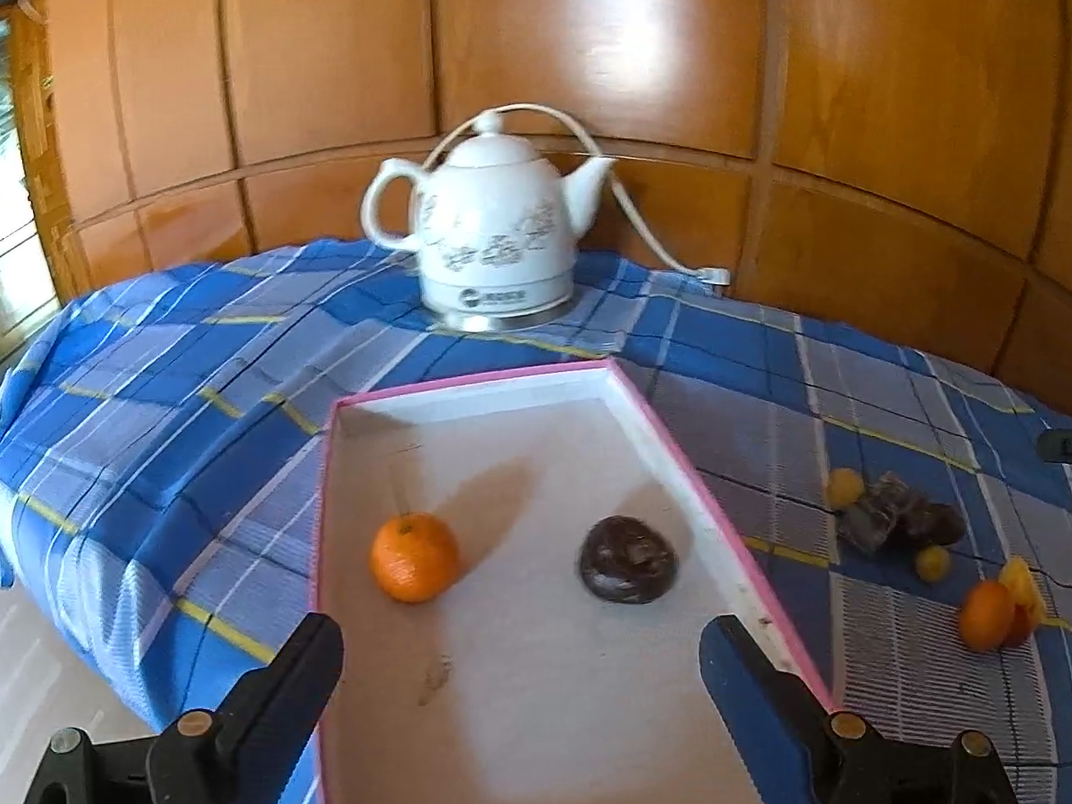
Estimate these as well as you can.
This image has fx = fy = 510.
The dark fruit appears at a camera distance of 21.6 cm.
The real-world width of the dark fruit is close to 4.6 cm.
